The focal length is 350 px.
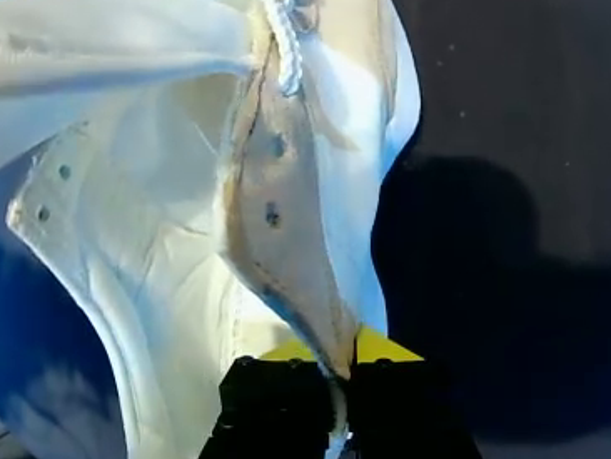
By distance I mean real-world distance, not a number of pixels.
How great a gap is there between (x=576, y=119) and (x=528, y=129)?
0.099 feet

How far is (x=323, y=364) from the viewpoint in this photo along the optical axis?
0.093m

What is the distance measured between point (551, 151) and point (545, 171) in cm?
1.1

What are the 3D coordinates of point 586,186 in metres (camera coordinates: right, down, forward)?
(0.139, -0.018, 0.132)

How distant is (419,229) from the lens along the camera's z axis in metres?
0.159

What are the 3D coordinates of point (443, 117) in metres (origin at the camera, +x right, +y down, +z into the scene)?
(0.066, -0.053, 0.153)

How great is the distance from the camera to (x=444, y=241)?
15.6 centimetres

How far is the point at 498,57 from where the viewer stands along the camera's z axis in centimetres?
14.3

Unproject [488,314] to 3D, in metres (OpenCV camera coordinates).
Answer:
(0.087, 0.043, 0.151)

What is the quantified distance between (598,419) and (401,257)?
0.163m

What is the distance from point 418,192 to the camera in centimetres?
15.9

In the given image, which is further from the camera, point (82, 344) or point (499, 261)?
point (82, 344)

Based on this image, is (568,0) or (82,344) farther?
(82,344)

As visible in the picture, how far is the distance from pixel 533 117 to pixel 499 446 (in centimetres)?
18.0

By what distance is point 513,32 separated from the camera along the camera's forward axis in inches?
5.48

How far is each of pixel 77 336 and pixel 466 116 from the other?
0.314 metres

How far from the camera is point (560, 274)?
139mm

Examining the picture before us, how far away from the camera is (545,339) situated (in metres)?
0.141

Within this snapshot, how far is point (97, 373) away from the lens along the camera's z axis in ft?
0.755

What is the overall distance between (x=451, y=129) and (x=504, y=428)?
16.4cm
